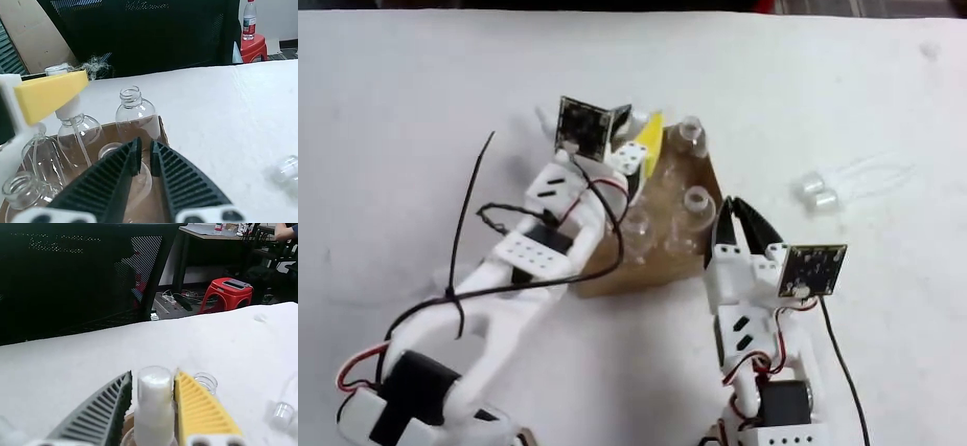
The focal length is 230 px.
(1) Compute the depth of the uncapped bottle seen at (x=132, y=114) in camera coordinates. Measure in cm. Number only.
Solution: 22.0
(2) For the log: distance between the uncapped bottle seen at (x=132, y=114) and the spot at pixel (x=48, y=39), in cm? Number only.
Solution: 160.1
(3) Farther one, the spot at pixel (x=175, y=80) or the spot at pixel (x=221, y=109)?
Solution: spot at pixel (x=175, y=80)
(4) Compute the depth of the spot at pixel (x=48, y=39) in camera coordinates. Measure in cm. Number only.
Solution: 159.2
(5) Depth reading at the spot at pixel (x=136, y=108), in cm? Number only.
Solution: 22.0
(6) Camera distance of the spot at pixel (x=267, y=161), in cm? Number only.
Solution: 27.8
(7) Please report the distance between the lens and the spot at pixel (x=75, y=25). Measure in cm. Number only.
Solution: 61.3
